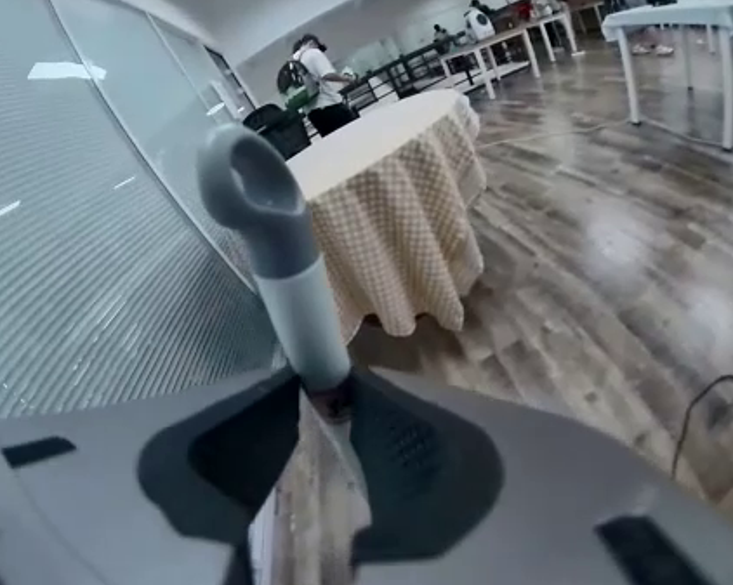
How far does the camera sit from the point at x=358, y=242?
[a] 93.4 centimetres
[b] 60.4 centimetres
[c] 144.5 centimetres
b
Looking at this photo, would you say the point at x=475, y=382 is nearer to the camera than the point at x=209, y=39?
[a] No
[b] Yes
b
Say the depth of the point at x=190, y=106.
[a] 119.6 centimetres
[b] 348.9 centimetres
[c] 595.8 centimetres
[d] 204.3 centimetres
a
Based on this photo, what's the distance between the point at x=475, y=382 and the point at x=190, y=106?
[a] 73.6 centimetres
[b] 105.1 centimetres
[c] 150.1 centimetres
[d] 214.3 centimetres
d
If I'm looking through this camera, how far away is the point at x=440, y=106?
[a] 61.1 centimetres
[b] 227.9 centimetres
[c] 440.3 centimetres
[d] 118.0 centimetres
a
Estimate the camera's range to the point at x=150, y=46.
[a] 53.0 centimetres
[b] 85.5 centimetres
b
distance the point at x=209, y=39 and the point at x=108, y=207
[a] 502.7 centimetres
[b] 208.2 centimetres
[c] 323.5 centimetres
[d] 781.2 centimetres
c
